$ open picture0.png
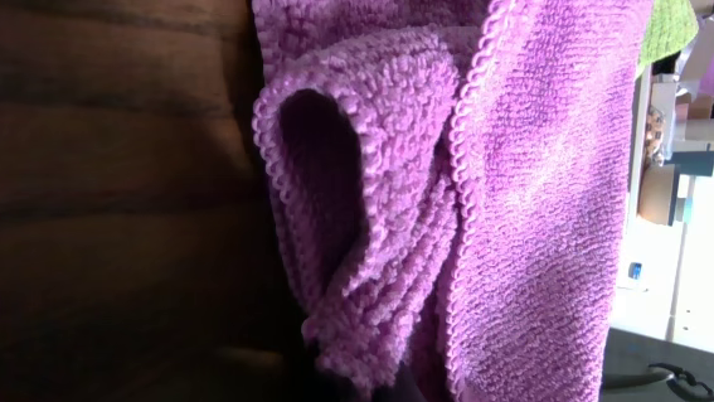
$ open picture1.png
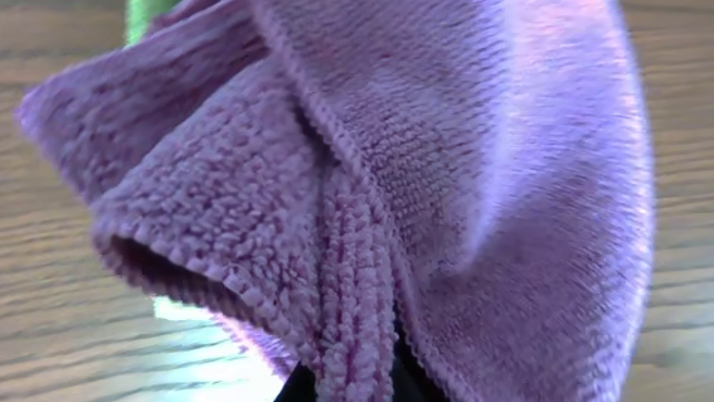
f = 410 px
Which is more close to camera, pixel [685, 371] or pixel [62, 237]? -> pixel [62, 237]
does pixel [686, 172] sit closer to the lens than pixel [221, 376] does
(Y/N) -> N
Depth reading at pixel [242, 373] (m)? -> roughly 0.193 m
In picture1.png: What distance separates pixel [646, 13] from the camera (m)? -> roughly 0.219 m
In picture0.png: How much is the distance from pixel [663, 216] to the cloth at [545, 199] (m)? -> roughly 1.223 m
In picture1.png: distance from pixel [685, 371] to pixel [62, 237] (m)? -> roughly 0.340 m
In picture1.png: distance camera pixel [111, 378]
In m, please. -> roughly 0.182 m
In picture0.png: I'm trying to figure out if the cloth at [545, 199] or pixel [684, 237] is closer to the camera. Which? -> the cloth at [545, 199]
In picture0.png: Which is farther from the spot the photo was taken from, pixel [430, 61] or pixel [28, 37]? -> pixel [430, 61]
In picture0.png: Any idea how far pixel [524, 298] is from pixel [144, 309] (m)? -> roughly 0.084 m
